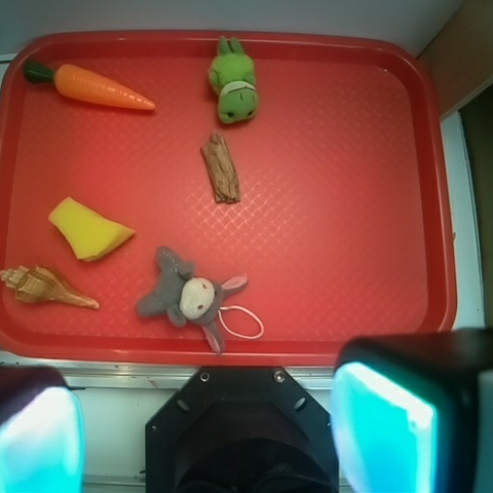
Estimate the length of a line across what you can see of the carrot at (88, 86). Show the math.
Actual span ≈ 2.6 cm
Opposite edges: (84, 100), (94, 72)
Apparent span = √((94 − 84)² + (100 − 72)²) = 30 px
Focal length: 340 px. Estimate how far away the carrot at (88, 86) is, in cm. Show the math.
Distance = focal length × actual span / apparent span = 340 × 2.6 / 30 = 29.5 cm
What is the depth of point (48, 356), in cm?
27.2
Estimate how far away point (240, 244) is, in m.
0.292
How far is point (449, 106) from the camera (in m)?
0.287
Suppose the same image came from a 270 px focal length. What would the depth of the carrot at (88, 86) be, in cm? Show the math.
Distance = focal length × actual span / apparent span = 270 × 2.6 / 30 = 23.4 cm
